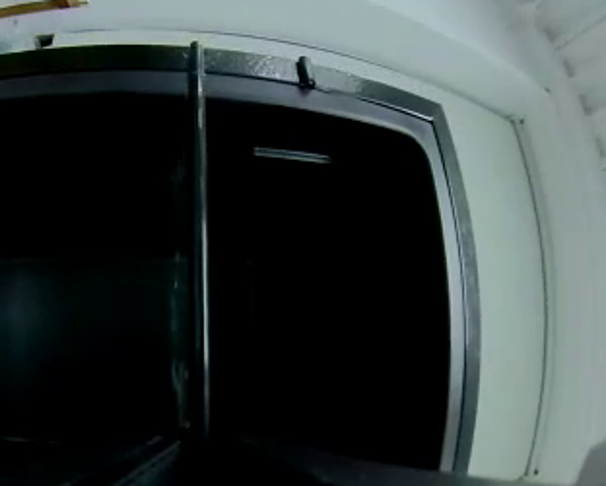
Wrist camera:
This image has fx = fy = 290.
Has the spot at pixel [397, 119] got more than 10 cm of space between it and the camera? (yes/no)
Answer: Yes
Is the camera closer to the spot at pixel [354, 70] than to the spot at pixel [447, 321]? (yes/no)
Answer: No
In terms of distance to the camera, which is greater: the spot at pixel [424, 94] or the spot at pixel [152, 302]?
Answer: In this photo, of the spot at pixel [424, 94] and the spot at pixel [152, 302], the more distant one is the spot at pixel [424, 94].
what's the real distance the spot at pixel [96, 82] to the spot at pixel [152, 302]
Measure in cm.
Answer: The vector from the spot at pixel [96, 82] to the spot at pixel [152, 302] has a length of 30.5 cm.
